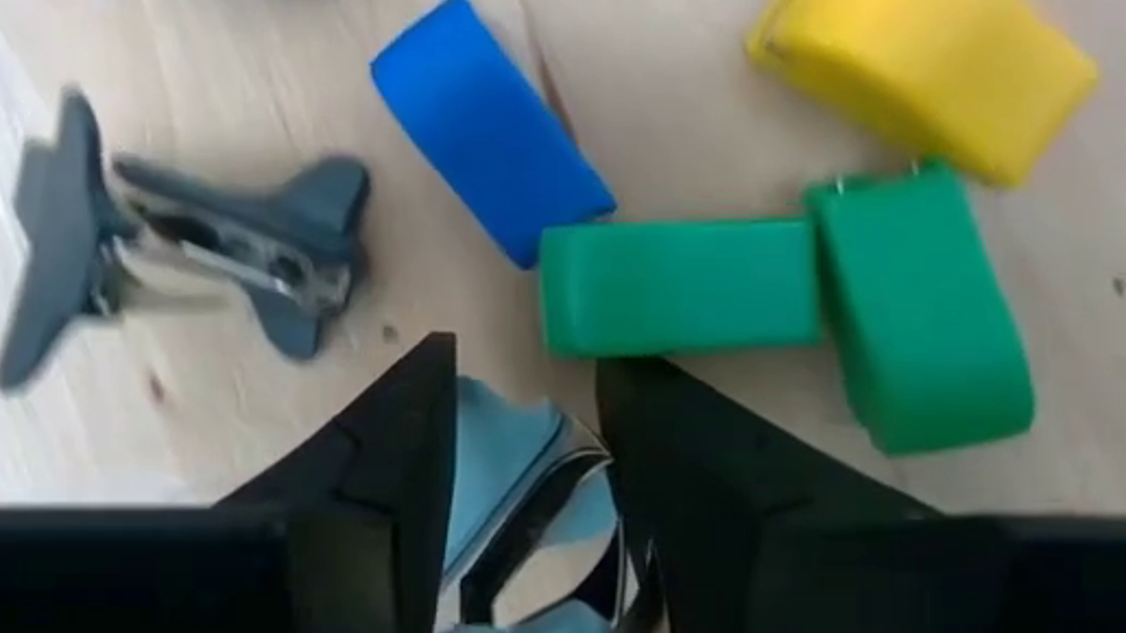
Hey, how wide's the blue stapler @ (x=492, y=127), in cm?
1.7 cm
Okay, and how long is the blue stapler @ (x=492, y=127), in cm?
3.4 cm
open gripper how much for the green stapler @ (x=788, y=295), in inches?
0.7 in
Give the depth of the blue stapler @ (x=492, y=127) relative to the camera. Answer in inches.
3.8 in
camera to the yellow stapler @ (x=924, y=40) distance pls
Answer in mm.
83 mm
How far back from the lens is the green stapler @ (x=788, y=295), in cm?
9.3 cm
